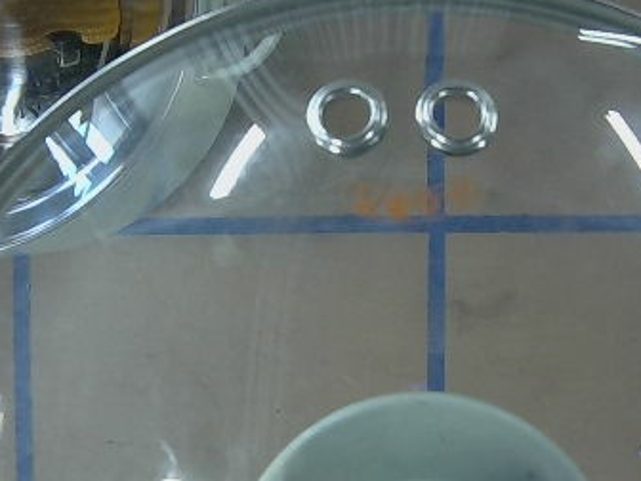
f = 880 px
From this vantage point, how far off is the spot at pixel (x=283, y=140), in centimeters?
~24.2 cm
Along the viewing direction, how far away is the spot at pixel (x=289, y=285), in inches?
~17.0 in
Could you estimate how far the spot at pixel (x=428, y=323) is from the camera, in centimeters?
~49.6 cm
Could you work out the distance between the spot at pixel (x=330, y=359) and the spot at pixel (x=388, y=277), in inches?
~2.2 in
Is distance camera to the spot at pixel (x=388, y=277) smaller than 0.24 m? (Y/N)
N
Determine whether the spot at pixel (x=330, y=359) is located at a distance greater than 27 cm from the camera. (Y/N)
Y
